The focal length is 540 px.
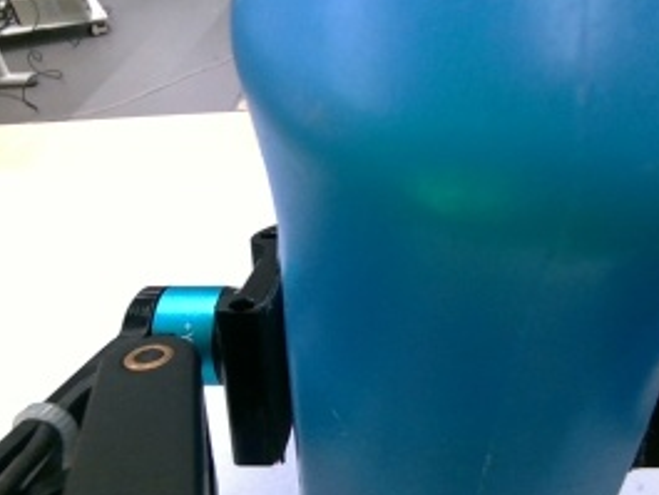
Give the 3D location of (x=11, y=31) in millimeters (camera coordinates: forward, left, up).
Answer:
(2080, 1148, 788)

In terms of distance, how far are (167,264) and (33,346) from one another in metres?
0.08

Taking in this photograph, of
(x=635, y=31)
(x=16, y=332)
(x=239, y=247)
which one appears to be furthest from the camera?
(x=239, y=247)

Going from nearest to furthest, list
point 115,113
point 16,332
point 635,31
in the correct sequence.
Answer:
point 635,31 → point 16,332 → point 115,113

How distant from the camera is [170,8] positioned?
2526mm

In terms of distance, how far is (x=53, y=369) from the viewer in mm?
258

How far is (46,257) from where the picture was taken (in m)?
0.33

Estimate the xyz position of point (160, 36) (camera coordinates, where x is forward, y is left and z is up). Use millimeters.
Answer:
(2245, 672, 852)

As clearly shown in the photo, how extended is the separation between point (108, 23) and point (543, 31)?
260.2 cm

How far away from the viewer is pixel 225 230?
33.9 cm

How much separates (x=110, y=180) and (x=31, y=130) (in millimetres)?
130

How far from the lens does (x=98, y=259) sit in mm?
322

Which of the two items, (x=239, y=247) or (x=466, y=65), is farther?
(x=239, y=247)

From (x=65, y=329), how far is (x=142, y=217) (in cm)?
9.6

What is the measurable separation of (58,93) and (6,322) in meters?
1.79

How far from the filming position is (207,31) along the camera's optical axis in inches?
89.15

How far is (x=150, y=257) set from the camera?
0.32m

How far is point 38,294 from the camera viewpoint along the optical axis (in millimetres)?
302

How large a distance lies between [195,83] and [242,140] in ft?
5.02

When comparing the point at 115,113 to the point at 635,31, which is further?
the point at 115,113

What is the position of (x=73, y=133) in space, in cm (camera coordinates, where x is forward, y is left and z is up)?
(45.9, 20.6, 9.3)

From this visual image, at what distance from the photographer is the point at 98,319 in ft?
0.93

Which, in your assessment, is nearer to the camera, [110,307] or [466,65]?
[466,65]
